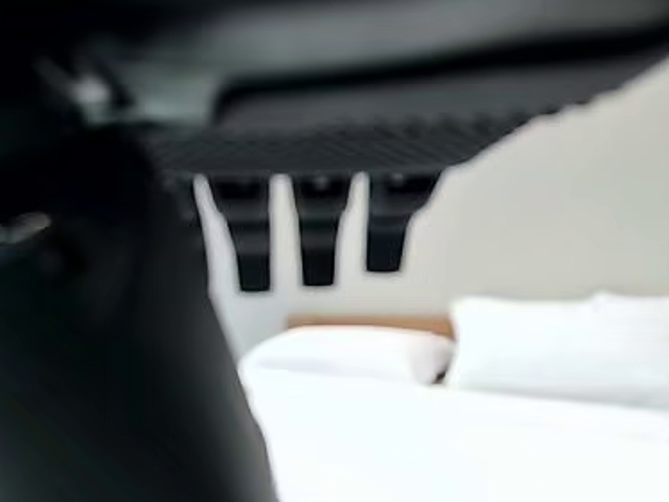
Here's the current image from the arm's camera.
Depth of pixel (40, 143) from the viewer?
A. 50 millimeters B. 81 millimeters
A. 50 millimeters
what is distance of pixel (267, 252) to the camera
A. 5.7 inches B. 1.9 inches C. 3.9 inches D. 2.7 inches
A. 5.7 inches
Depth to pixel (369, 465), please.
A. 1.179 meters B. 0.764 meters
B. 0.764 meters
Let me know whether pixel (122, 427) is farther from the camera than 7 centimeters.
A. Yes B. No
B. No
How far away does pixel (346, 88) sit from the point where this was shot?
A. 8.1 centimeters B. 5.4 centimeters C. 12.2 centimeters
B. 5.4 centimeters
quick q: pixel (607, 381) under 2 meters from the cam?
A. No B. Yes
B. Yes
